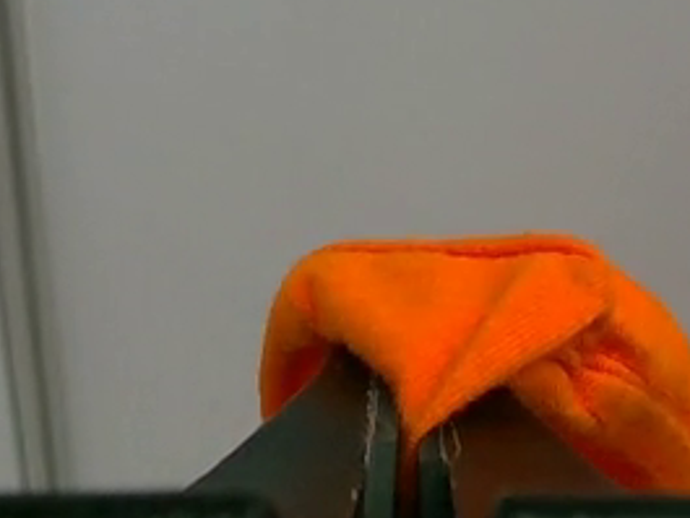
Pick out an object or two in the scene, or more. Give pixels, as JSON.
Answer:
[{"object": "orange t-shirt", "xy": [469, 326]}]

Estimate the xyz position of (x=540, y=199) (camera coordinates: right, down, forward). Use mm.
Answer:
(99, -30, 509)

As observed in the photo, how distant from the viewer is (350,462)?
87 millimetres

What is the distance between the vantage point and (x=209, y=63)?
533 millimetres

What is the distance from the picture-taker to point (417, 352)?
0.359 ft

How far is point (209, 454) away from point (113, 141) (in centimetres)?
20.3

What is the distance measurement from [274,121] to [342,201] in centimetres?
5.5

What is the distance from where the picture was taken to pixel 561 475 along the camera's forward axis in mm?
83

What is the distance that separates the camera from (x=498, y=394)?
0.103 meters

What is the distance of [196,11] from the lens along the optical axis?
20.57 inches

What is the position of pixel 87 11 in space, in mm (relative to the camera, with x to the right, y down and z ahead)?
(-137, -132, 545)

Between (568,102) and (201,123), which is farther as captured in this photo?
(201,123)

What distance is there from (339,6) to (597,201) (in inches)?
6.33

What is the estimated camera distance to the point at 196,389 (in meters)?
0.625

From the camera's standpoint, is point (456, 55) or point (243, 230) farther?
point (243, 230)

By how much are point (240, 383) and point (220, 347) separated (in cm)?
2.5

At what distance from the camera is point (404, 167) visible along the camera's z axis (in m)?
0.522
